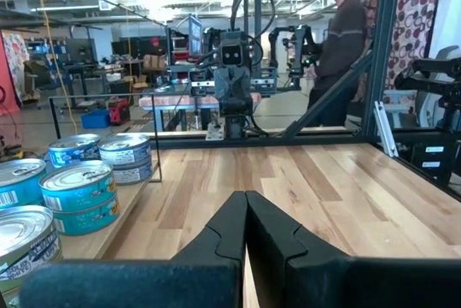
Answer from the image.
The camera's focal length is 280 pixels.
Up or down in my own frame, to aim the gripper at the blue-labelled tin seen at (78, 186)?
down
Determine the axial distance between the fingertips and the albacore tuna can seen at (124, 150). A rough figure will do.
0.33 metres
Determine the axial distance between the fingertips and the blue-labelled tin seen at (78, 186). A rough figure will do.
0.19 metres
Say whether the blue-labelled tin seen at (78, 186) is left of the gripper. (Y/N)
Y
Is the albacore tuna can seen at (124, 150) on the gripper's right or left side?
left
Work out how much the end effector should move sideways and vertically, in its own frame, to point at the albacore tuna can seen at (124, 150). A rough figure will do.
left 0.17 metres, down 0.09 metres
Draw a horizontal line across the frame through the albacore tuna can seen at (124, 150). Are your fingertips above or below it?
below
